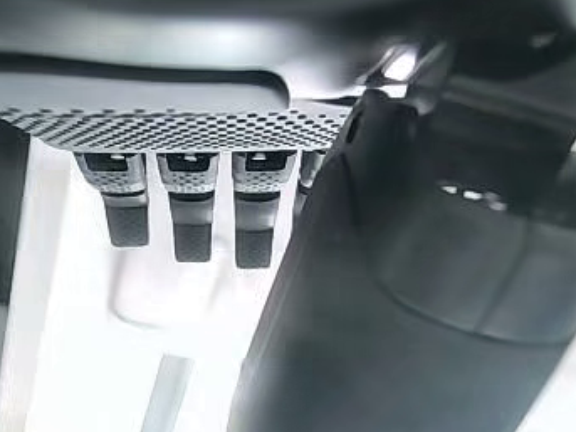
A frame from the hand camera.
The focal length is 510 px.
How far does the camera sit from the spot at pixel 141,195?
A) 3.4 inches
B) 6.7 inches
B
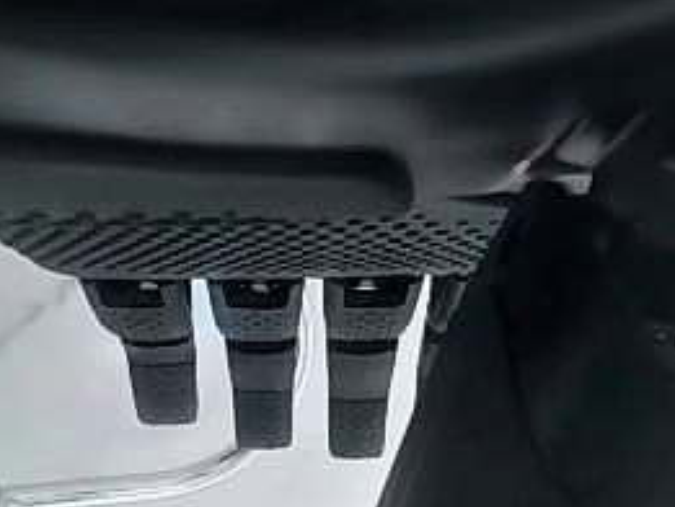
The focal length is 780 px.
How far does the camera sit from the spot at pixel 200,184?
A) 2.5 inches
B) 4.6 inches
A
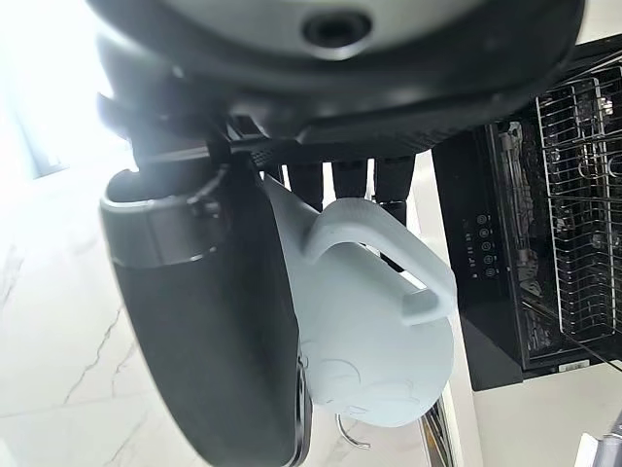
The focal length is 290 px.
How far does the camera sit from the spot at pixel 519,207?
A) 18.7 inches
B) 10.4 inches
A
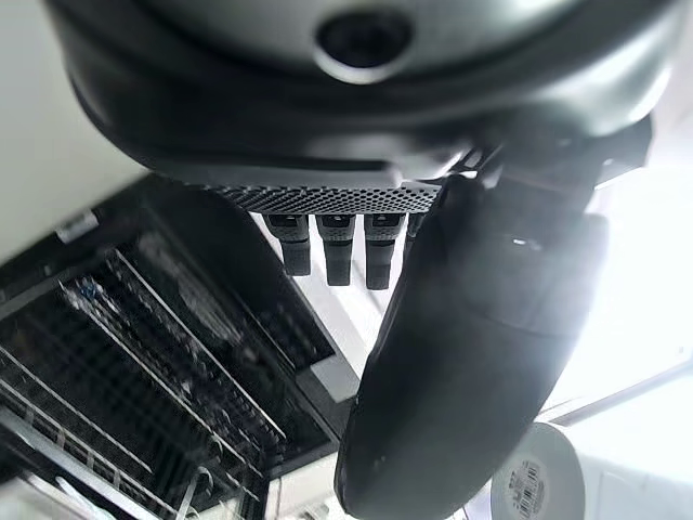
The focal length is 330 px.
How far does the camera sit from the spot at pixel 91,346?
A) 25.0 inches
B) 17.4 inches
B
